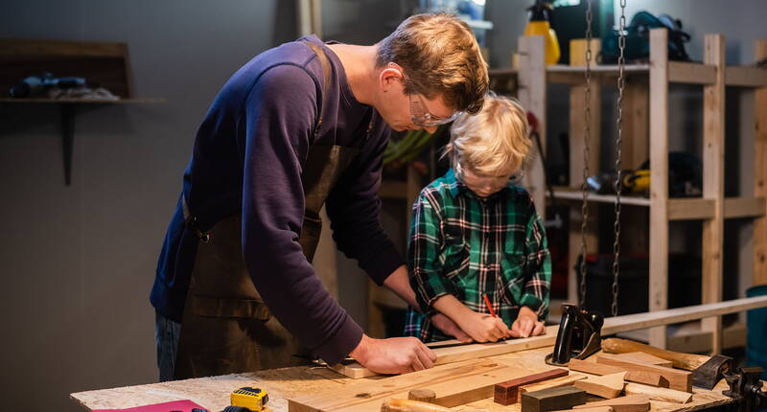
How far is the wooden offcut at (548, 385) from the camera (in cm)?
181.3
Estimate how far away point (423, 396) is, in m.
1.638
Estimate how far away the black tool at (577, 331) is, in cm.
211.9
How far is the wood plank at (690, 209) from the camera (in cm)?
378.7
